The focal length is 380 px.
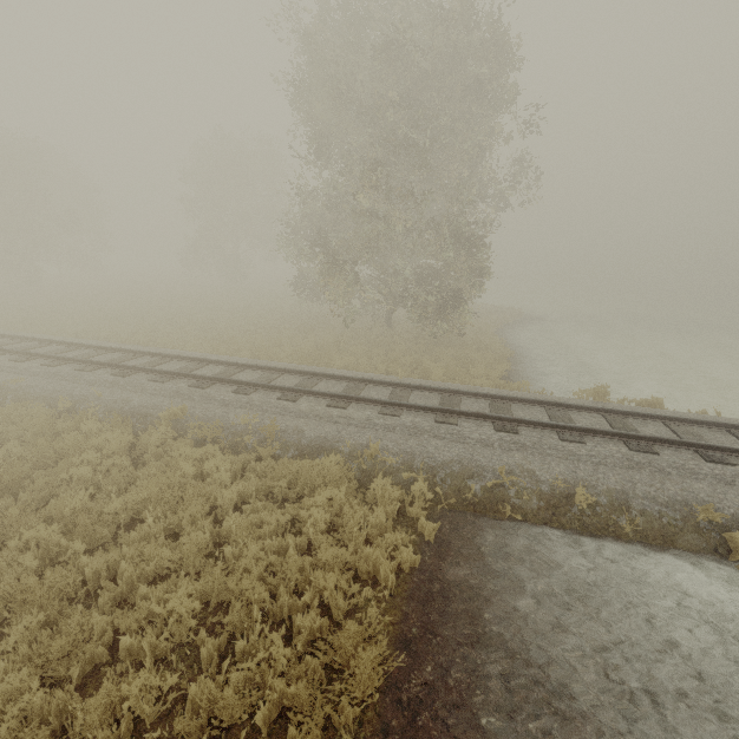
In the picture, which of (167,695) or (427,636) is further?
(427,636)

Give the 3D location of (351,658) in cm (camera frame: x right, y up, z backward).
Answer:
(-20, -306, -403)

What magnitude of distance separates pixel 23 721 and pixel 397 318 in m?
22.9

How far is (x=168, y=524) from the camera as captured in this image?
20.3ft

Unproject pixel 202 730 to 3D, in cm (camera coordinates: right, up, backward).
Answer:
(-161, -347, -365)

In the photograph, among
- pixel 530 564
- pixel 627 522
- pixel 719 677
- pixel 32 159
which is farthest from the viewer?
pixel 32 159

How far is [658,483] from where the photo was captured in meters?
7.34

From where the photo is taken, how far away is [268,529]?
19.9 ft

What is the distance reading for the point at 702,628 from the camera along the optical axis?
17.1ft

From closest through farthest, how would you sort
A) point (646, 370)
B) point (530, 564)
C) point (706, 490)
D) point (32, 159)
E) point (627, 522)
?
point (530, 564) < point (627, 522) < point (706, 490) < point (646, 370) < point (32, 159)

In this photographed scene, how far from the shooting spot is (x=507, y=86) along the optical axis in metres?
14.4

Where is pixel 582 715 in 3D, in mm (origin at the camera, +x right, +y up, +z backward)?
(2273, -3696, -4070)

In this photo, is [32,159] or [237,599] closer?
[237,599]

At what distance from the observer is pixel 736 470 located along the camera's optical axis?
7.63 m

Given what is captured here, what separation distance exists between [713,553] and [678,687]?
296cm

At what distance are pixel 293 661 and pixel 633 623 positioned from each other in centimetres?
453

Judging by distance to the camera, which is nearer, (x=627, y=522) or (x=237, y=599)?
(x=237, y=599)

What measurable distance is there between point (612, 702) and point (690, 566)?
3.34 metres

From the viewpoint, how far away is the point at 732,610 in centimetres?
551

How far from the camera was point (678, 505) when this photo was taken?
22.5ft
